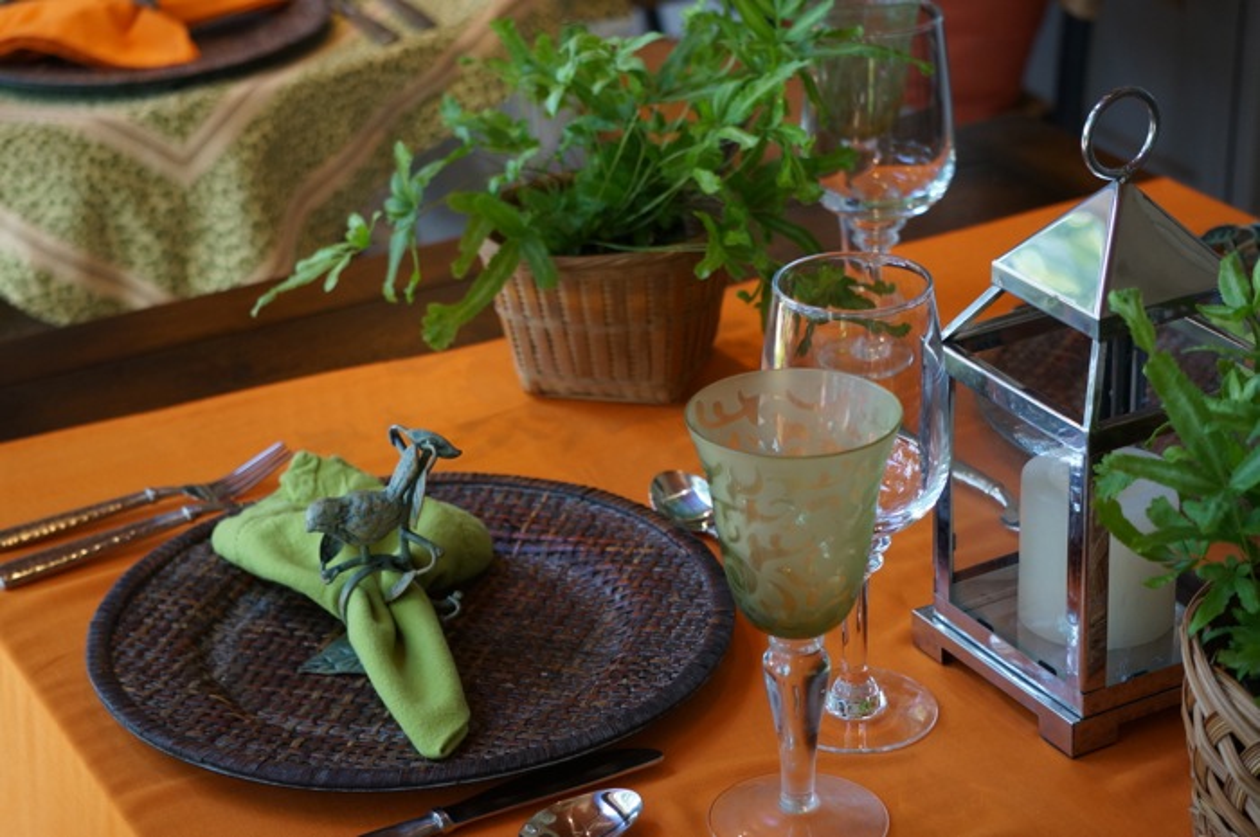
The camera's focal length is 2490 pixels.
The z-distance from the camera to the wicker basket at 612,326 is 1.452 meters.
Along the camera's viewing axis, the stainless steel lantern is 1.123 meters out.
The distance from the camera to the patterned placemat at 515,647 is 1.219 meters.
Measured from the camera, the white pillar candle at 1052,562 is 1.142 meters away.
